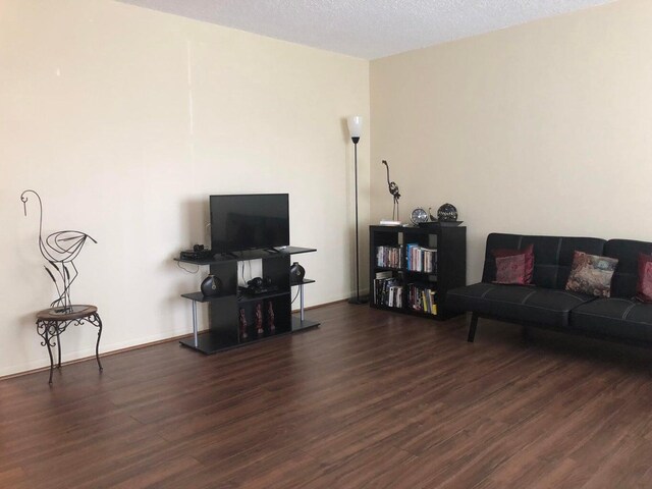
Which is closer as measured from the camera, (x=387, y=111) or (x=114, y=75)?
(x=114, y=75)

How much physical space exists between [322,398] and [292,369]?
579mm

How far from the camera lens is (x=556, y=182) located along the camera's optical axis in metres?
4.59

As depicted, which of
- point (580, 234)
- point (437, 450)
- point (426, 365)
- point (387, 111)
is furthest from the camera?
point (387, 111)

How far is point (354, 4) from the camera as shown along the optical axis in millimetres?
4137

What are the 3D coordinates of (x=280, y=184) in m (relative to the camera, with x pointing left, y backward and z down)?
(0.45, -5.25, -0.59)

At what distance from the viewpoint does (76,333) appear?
400 cm

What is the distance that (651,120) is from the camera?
404 centimetres

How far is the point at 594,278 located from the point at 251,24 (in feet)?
11.5

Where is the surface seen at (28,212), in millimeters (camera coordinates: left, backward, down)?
(2071, -3711, -223)

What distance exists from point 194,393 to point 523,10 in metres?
3.84

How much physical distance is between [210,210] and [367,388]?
1911mm

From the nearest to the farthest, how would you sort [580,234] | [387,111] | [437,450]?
[437,450] < [580,234] < [387,111]

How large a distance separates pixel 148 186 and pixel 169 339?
1290mm

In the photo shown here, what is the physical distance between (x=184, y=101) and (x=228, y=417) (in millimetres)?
2725

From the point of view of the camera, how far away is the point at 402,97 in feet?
18.6

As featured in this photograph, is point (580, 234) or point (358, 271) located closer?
point (580, 234)

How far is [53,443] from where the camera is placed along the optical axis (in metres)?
2.70

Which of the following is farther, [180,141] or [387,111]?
[387,111]

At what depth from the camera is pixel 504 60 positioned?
4.83 meters

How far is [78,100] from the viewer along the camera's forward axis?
391 cm

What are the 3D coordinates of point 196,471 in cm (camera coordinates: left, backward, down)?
(59, -241, 102)

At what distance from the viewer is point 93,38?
395 centimetres
